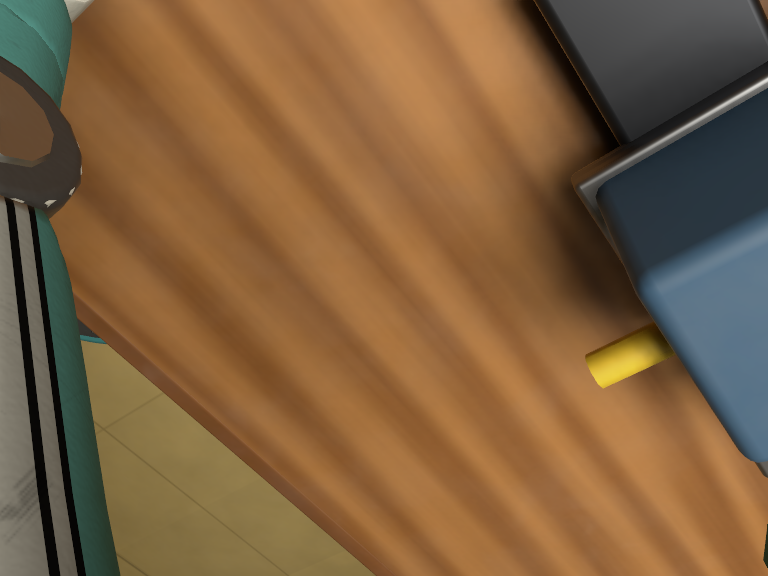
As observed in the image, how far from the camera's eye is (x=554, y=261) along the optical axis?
1.235ft

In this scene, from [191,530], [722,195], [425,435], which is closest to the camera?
[722,195]

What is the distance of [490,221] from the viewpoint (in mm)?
365

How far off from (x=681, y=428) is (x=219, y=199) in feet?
0.98

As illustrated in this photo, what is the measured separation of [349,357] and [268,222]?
0.10 meters

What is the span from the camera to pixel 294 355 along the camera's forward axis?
0.42 m

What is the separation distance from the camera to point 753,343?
0.846ft

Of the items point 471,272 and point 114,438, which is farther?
point 114,438

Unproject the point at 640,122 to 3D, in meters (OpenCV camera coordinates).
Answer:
(0.107, -0.069, 0.305)

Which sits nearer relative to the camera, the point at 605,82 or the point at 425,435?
the point at 605,82

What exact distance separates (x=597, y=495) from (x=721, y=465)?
7.8 cm

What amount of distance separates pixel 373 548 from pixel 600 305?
0.810 ft

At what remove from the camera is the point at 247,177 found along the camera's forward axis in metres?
0.36

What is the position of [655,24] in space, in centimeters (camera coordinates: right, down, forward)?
(10.5, -10.2, 28.3)

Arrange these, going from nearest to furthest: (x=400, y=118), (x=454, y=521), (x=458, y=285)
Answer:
(x=400, y=118), (x=458, y=285), (x=454, y=521)

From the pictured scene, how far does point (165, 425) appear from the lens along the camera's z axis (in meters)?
1.62

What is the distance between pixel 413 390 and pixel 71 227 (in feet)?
0.68

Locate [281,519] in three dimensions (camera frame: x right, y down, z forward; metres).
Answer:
(-0.251, 0.567, 1.783)

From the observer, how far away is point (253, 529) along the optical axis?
1.81 m

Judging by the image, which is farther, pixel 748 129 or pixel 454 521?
pixel 454 521

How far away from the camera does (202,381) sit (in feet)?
1.42

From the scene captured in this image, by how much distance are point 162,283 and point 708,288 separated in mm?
274

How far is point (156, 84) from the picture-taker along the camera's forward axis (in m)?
0.33
